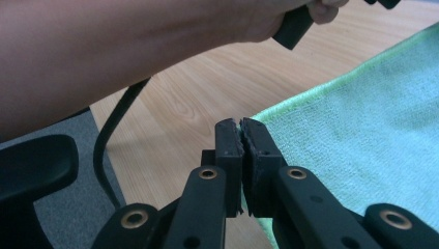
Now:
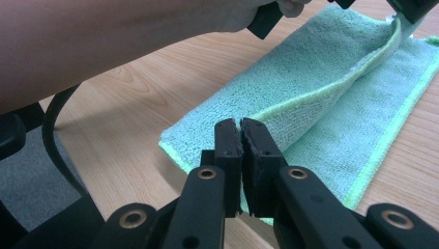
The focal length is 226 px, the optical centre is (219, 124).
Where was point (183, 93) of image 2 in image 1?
hidden
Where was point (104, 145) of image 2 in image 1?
hidden
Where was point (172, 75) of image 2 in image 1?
hidden
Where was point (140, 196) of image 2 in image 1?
out of view
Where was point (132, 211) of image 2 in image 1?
on the gripper
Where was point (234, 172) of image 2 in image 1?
on the gripper
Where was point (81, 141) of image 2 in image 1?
hidden
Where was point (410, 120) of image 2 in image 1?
out of view
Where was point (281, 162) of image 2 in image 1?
on the gripper
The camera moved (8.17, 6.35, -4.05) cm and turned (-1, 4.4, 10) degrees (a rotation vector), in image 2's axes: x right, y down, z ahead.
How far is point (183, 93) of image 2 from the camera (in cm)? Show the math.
Match in image 1: hidden, so can't triangulate
Depth ≈ 23.9 cm
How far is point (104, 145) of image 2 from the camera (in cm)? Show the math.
Match in image 1: hidden, so can't triangulate
Depth ≈ 20.8 cm
